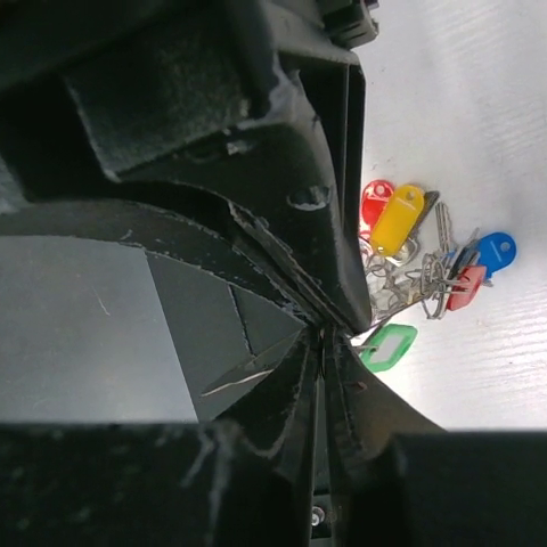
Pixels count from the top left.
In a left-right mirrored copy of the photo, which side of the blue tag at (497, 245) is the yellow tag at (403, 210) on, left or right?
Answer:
right
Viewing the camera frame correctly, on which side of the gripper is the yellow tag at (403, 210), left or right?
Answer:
right
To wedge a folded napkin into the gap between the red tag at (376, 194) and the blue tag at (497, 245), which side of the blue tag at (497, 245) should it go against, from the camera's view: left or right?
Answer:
left
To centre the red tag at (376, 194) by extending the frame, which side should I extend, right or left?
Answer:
right
